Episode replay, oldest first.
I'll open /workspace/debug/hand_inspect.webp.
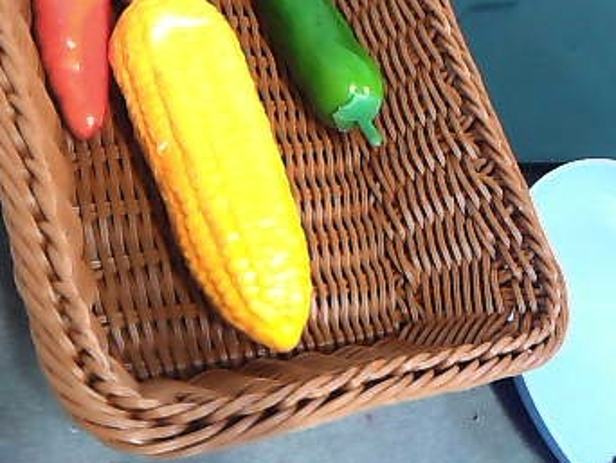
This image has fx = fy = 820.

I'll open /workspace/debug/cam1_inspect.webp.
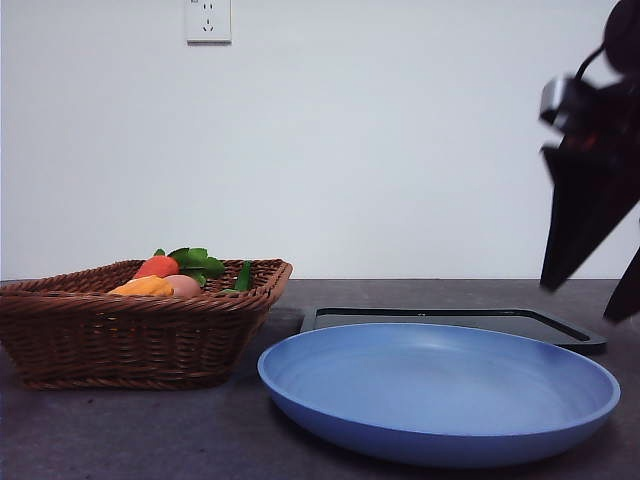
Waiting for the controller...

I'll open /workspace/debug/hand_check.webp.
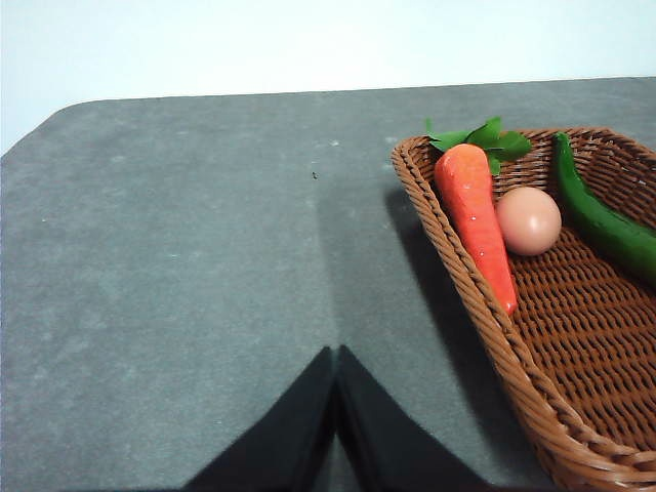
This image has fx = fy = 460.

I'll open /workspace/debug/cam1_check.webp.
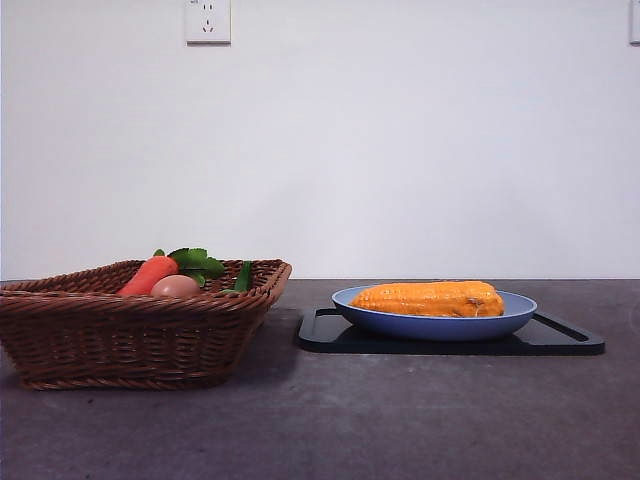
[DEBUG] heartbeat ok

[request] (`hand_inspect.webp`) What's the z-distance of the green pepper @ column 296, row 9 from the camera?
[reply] The camera sees the green pepper @ column 296, row 9 at a depth of 14.4 in.
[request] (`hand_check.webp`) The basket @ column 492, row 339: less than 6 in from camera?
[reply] No.
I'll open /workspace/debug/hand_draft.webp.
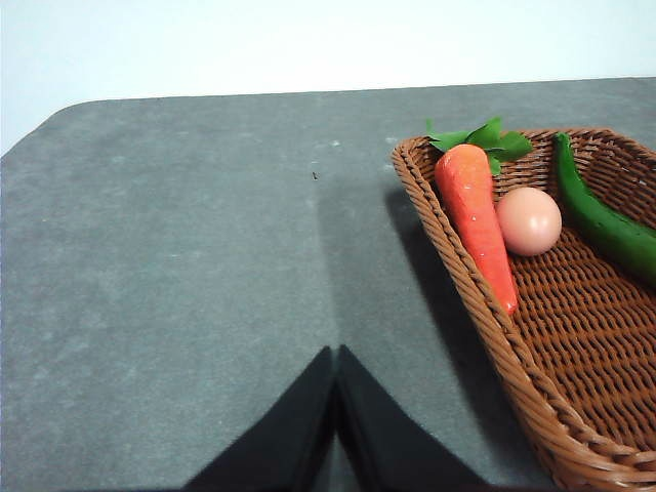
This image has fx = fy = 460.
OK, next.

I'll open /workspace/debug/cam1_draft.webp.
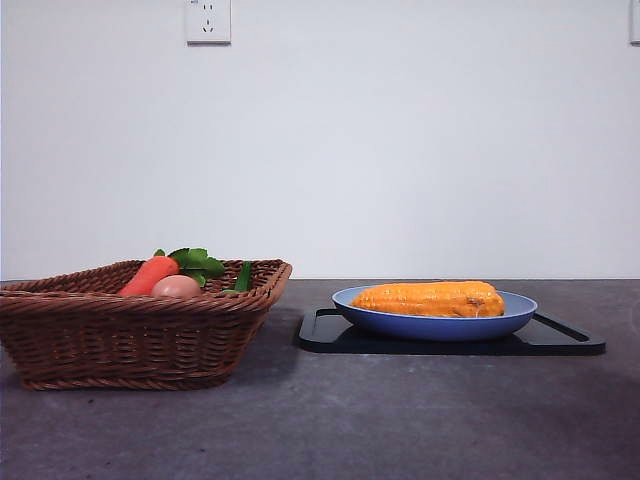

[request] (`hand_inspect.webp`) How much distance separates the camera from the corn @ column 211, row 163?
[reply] From where the picture was taken, the corn @ column 211, row 163 is about 11.2 in away.
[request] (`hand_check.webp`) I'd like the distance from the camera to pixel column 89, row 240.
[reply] The depth of pixel column 89, row 240 is 15.2 in.
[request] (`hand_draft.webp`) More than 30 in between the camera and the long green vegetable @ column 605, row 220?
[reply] No.
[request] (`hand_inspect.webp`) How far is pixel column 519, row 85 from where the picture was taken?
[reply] Pixel column 519, row 85 has a depth from the camera of 18.4 in.
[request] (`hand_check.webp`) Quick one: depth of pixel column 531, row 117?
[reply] Measured from the camera, pixel column 531, row 117 is 23.9 in away.
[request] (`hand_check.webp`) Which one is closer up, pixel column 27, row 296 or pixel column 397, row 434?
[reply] Between pixel column 27, row 296 and pixel column 397, row 434, the lens is nearest to pixel column 397, row 434.
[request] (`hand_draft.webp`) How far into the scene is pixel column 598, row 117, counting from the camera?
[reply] Judging by eye, pixel column 598, row 117 is 23.7 in from the camera.
